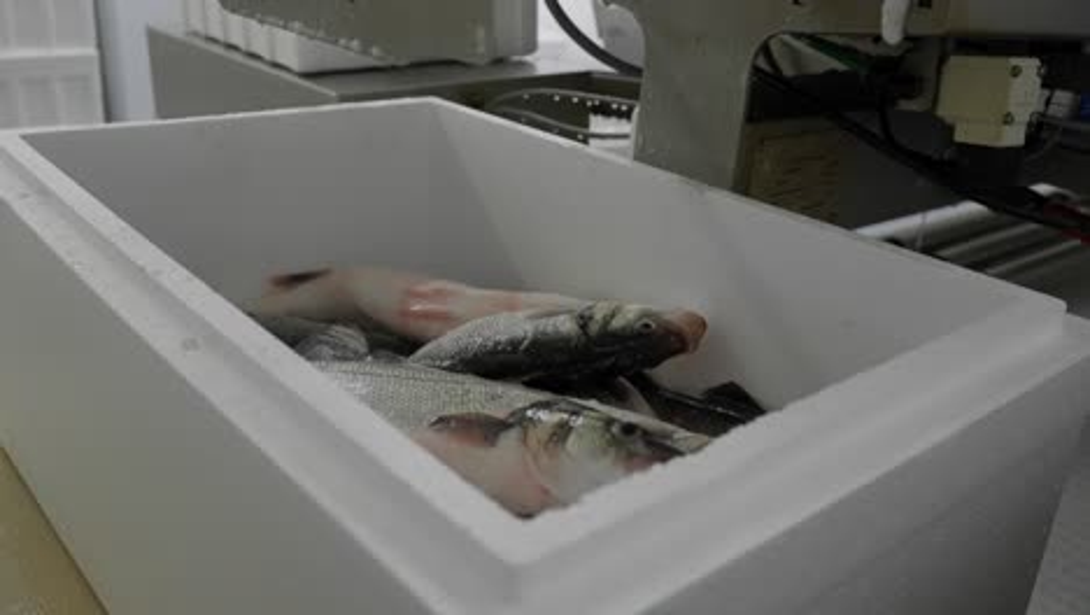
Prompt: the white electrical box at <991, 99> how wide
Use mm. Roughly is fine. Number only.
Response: 78

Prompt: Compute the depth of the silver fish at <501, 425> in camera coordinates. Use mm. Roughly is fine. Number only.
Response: 946

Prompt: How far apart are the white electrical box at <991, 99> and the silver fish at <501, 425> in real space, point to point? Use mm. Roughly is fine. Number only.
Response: 480

